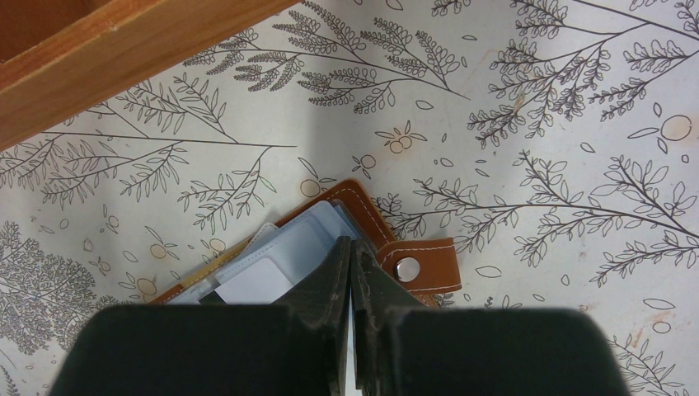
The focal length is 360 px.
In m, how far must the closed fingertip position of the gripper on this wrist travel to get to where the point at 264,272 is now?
0.039

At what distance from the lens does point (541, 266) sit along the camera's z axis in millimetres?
145

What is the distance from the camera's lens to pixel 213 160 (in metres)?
0.156

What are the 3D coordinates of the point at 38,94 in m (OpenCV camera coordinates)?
(-0.106, -0.036, 0.119)

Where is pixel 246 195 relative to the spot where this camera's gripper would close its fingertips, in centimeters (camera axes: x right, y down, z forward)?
(-4.7, -2.1, 0.9)

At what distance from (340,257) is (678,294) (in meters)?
0.136

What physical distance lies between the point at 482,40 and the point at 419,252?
0.084 meters

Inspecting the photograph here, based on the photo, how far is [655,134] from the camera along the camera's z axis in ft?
0.405

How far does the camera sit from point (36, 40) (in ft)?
0.482

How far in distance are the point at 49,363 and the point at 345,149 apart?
0.762 feet

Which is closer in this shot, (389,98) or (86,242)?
(389,98)

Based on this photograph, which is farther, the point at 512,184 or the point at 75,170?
the point at 75,170

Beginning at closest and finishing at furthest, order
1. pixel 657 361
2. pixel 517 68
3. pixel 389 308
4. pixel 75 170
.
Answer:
pixel 389 308 < pixel 517 68 < pixel 657 361 < pixel 75 170

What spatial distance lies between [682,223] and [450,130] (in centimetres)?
9.2

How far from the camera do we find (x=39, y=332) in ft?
0.691

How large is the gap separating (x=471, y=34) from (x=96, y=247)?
20.2 centimetres

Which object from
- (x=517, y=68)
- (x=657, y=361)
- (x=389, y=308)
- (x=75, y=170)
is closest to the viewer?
(x=389, y=308)

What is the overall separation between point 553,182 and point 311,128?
0.314ft

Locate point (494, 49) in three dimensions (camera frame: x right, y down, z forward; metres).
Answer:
(0.050, -0.053, 0.124)

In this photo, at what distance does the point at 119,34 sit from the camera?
0.323 feet

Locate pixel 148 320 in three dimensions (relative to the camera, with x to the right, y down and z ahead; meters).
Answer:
(-0.019, 0.011, 0.033)

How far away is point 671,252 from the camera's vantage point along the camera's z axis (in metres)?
0.135

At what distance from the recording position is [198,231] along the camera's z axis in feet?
0.554

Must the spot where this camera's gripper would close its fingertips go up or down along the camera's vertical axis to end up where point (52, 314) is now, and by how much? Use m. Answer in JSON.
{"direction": "down", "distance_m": 0.047}

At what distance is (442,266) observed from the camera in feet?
0.490

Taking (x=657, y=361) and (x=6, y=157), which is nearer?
(x=657, y=361)

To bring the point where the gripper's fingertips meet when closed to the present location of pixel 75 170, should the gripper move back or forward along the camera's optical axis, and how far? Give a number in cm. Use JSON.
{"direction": "forward", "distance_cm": 2.1}
